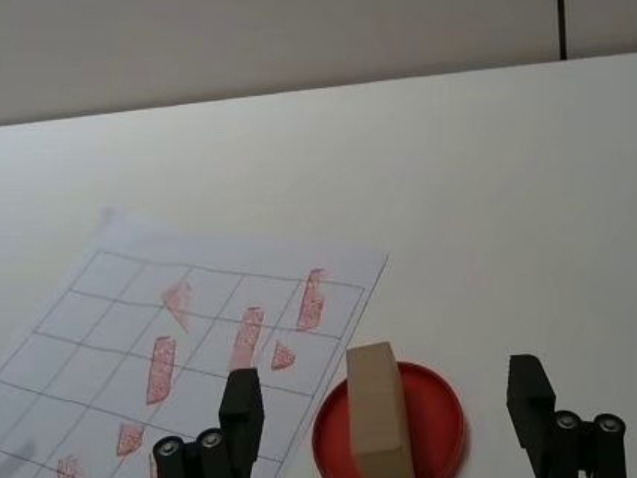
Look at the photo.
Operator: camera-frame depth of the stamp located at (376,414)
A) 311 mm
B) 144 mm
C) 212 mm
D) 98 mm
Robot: C)
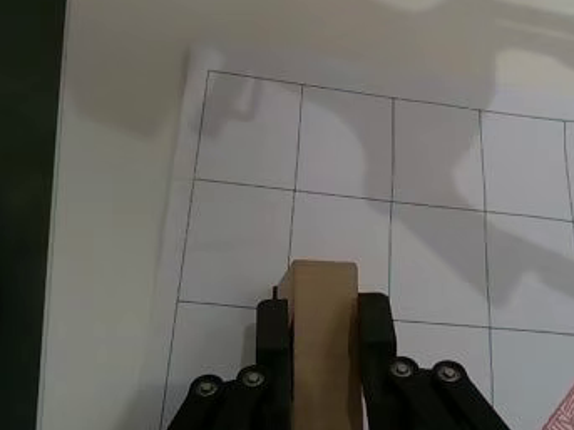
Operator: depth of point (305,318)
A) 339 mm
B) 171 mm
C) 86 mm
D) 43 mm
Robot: B)
